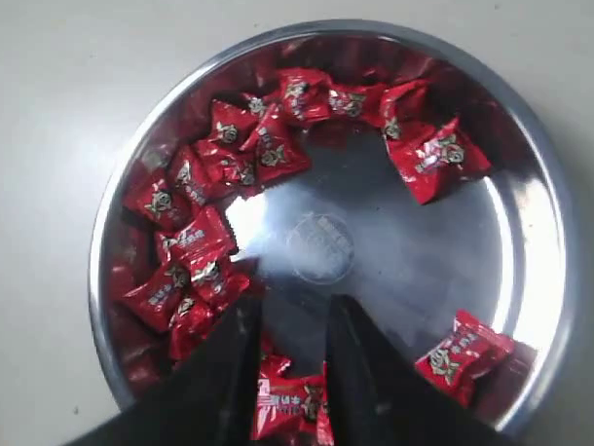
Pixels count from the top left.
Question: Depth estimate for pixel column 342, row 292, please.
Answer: 25.2 cm, roughly.

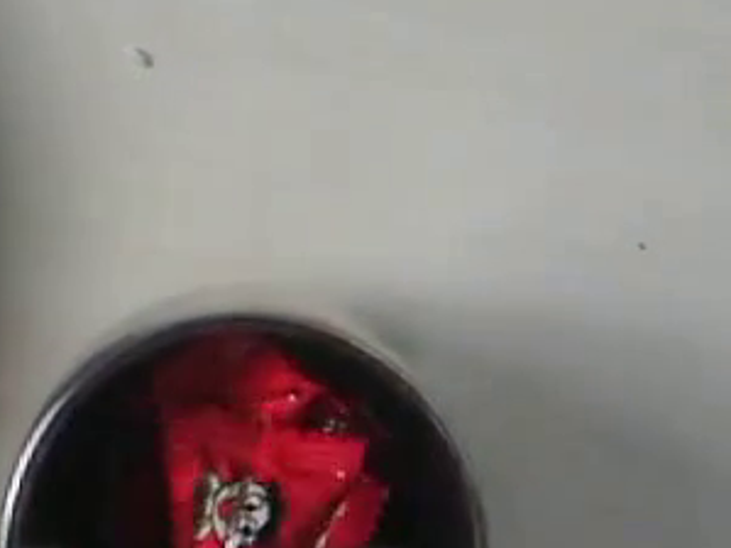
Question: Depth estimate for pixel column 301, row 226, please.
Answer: 23.9 cm, roughly.

